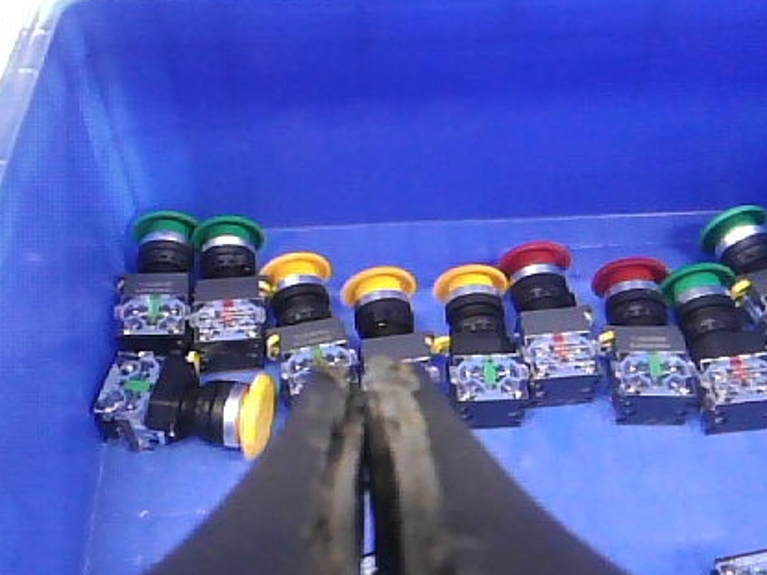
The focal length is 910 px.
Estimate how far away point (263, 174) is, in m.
0.48
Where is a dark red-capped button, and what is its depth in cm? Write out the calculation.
Location: (638, 267)
Edges: (592, 281), (666, 264)
Size in pixels = sqrt((666 - 592)^2 + (281 - 264)^2) = 76 px
Actual size: about 3.7 cm
Distance from the camera = focal length * actual size / size in pixels = 910 * 3.7 / 76 = 44.3 cm
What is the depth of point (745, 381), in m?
0.41
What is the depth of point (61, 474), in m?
0.36
